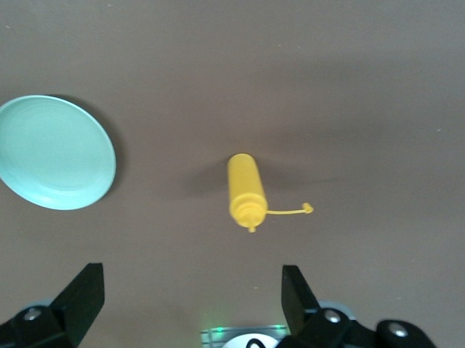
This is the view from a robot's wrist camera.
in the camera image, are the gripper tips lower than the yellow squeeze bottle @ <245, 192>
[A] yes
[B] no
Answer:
[A] yes
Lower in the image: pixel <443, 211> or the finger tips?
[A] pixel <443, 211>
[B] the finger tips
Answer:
[B] the finger tips
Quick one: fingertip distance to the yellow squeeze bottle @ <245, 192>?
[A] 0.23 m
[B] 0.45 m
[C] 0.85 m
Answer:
[A] 0.23 m
